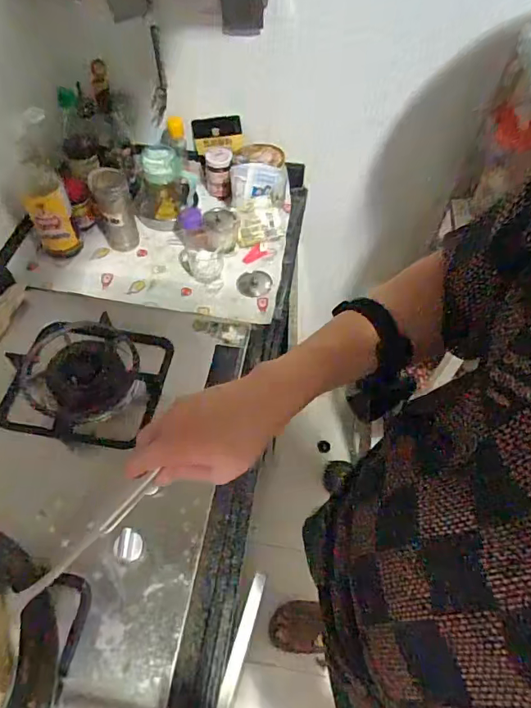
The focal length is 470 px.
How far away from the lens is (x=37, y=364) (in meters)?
0.737

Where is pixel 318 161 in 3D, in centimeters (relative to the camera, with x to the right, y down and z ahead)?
(11.7, -42.7, 103.3)

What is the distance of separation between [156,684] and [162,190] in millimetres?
828

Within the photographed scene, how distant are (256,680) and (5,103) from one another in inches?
54.55

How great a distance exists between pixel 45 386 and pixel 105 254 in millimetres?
344

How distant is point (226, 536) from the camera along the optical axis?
653 millimetres

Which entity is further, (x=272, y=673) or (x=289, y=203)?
(x=272, y=673)

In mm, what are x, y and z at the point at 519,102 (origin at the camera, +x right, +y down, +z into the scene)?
(442, -436, 812)

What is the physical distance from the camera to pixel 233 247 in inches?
38.01

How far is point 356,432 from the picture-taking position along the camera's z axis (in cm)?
46.8

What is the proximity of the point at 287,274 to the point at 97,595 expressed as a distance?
63.5cm

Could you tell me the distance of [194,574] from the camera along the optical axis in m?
0.624

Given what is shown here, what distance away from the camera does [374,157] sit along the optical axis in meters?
1.052

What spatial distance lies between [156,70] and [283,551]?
1288 millimetres

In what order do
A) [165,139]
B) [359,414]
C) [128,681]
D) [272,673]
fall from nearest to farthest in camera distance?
[359,414] → [128,681] → [165,139] → [272,673]

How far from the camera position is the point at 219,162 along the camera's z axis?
3.275 feet

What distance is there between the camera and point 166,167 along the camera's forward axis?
0.911 metres

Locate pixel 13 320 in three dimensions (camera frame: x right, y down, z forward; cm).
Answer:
(-45.8, -6.0, 84.9)

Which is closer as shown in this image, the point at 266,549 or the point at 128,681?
the point at 128,681

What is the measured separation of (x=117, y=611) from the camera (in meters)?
0.592

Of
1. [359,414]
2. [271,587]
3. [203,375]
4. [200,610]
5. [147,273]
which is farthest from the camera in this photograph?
[271,587]

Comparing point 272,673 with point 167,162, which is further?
point 272,673

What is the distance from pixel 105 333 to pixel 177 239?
288mm
